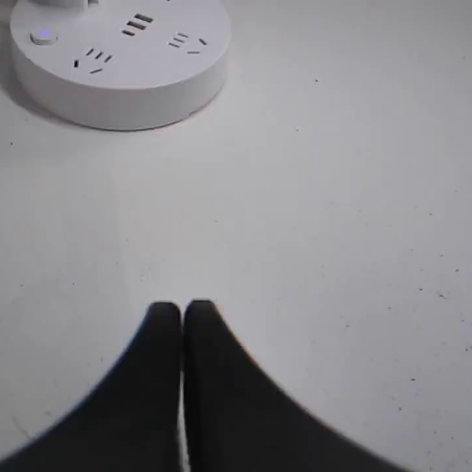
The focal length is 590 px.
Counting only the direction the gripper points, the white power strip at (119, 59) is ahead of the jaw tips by 26.9 centimetres.
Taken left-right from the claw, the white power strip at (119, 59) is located 3.4 centimetres left.
